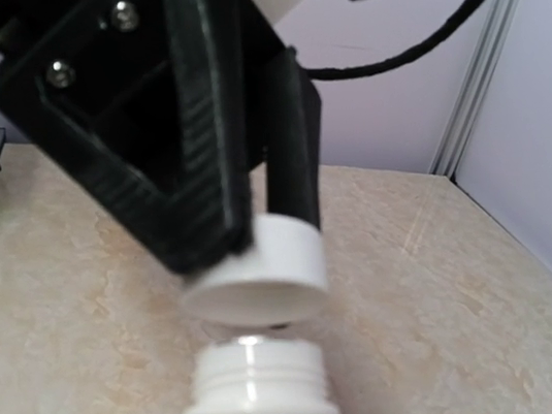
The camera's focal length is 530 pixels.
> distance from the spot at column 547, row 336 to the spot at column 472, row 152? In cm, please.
43.6cm.
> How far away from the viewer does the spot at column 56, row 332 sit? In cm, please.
38.5cm.
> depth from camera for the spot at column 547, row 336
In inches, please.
21.4in.
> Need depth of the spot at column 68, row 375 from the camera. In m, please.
0.353m.
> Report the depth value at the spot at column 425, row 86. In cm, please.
86.9cm.
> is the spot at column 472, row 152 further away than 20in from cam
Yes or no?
Yes.
